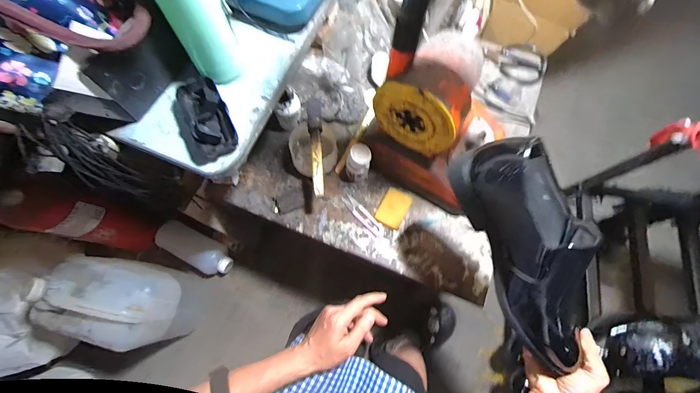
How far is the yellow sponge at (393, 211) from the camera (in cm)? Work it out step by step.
Edges: (403, 192), (384, 226)
Physical size ≈ 7.3 cm
Size in the image = sqrt((403 - 384)^2 + (226 - 192)^2) = 39 px
Focal length ≈ 300 px
Depth = focal length * physical size / size in the image = 300 * 7.3 / 39 = 56.2 cm
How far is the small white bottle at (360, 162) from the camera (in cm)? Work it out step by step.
Edges: (362, 143), (353, 181)
Physical size ≈ 7.3 cm
Size in the image = sqrt((362 - 353)^2 + (181 - 143)^2) = 39 px
Depth = focal length * physical size / size in the image = 300 * 7.3 / 39 = 56.2 cm
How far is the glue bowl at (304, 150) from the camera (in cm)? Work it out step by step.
Edges: (306, 122), (306, 176)
Physical size ≈ 10.2 cm
Size in the image = 176 - 122 = 54 px
Depth = focal length * physical size / size in the image = 300 * 10.2 / 54 = 56.7 cm
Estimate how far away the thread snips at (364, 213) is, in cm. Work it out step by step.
Edges: (343, 196), (382, 235)
Physical size ≈ 10.5 cm
Size in the image = sqrt((382 - 343)^2 + (235 - 196)^2) = 55 px
Depth = focal length * physical size / size in the image = 300 * 10.5 / 55 = 57.3 cm
